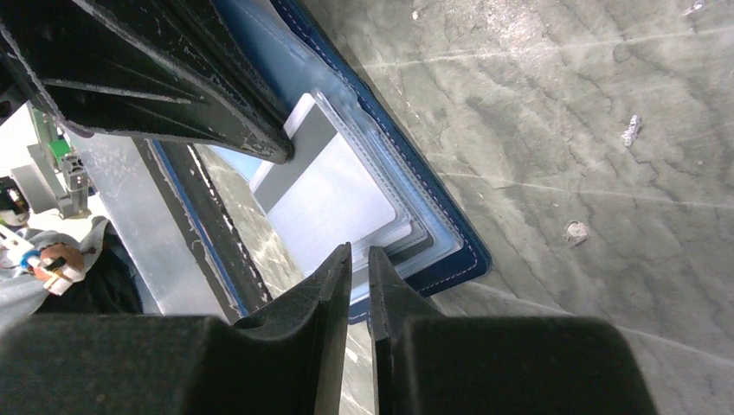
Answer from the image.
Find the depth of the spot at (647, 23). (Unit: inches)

2.9 in

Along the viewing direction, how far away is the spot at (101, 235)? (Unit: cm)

99.2 cm

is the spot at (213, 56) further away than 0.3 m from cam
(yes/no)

no

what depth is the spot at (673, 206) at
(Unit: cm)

8.3 cm

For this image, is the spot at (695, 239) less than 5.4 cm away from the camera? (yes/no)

no

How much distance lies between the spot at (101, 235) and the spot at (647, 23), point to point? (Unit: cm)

121.1 cm

